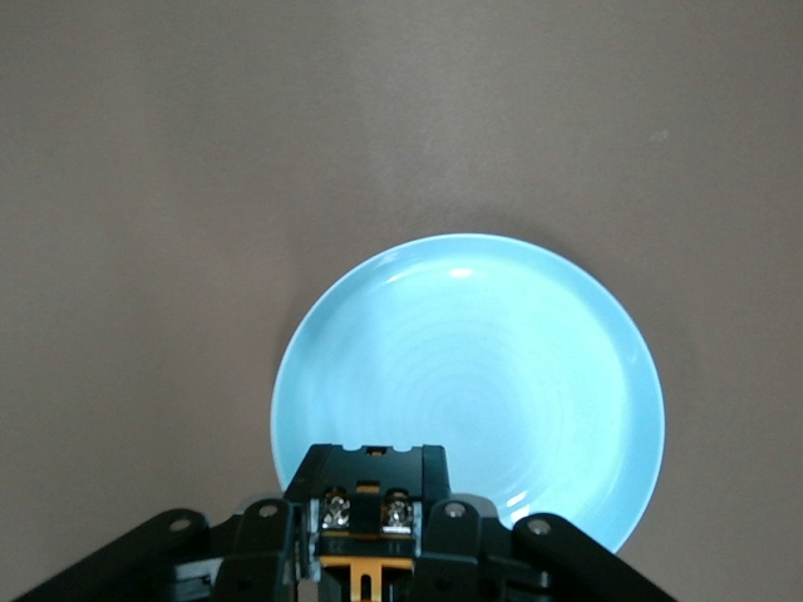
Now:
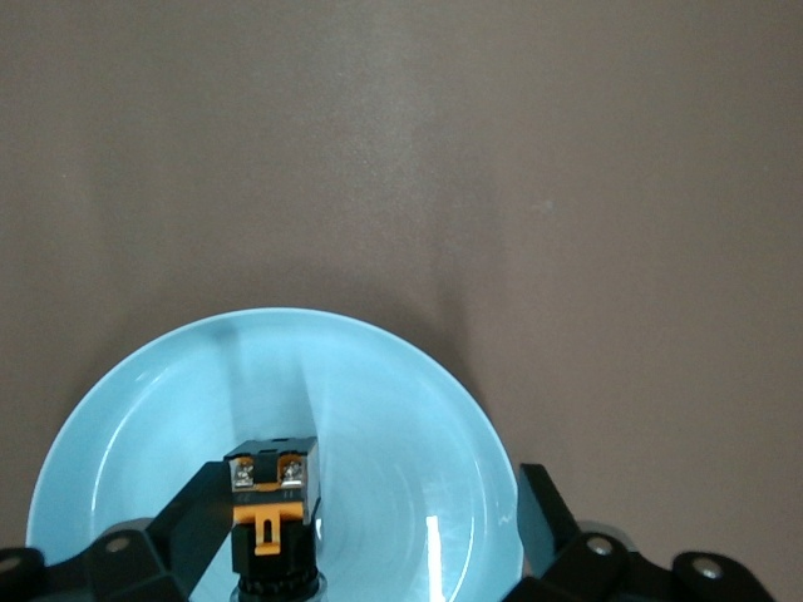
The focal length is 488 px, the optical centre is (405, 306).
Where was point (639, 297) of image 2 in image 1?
[750, 209]
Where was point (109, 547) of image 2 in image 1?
on the gripper
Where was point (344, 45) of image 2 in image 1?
[482, 16]
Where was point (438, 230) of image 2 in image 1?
[568, 163]
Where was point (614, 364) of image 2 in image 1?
[729, 269]
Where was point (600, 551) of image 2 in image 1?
on the gripper
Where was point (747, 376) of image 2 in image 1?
out of view
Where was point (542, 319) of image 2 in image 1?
[662, 233]
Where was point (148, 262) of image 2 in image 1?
[335, 207]
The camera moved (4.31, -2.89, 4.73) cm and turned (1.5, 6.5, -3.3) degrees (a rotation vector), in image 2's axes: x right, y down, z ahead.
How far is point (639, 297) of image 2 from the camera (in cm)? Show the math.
Same point in image 1: (750, 209)
Lens distortion: small
Without the rotation = (750, 209) rotated by (-1.5, -6.5, 3.3) degrees = (676, 245)
Disparity in y = 245 - 297 = -52 px
Pixels from centre = 245 - 306 = -61 px
Depth = (focal length * move down - pixels from centre * move ahead) / disparity = (488 * (-2.89) - (-61) * 4.73) / (-52) = (-1410.32 - (-288.53)) / (-52) = -1121.79 / (-52) = 21.6 cm
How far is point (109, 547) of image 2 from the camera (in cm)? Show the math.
Same point in image 1: it moves with the camera, so can't triangulate
Depth by eye ≈ 10.2 cm
